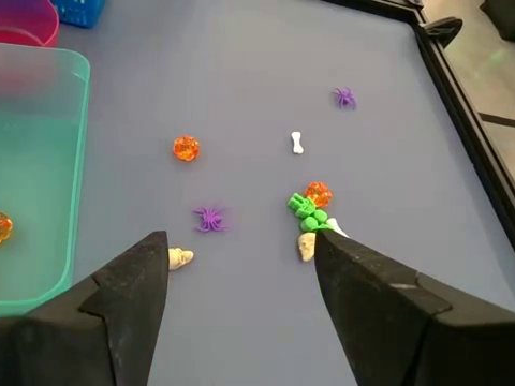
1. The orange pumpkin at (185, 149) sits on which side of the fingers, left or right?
left
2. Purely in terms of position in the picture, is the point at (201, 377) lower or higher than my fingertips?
lower
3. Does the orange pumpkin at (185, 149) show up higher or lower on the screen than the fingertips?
higher
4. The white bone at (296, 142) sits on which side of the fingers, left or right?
right
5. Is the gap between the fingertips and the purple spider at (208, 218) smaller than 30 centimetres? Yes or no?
yes
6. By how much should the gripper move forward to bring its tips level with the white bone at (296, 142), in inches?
9.8
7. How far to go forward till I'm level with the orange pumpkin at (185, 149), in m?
0.209
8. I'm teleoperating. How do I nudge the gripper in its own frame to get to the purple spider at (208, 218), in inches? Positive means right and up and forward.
(-0.4, -2.5, 6.3)
